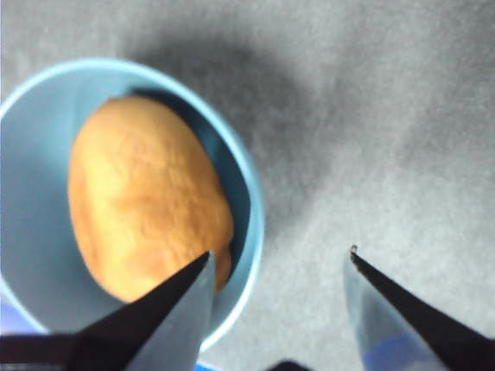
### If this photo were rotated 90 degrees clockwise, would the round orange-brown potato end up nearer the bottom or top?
top

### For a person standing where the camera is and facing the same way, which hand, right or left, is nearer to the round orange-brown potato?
left

